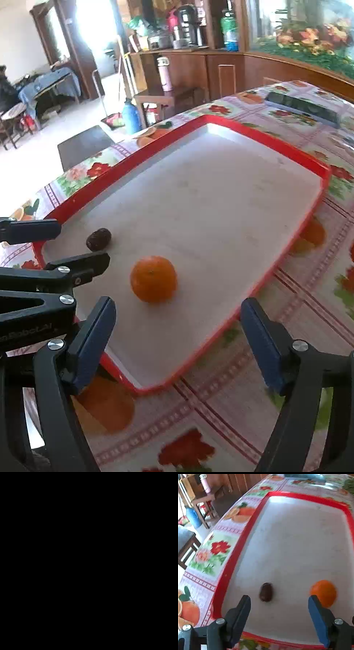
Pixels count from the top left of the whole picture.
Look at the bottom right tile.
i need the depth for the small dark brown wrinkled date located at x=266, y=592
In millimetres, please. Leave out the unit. 157
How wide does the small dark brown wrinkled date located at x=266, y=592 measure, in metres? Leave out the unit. 0.019
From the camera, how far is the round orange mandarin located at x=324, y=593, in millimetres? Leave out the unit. 139
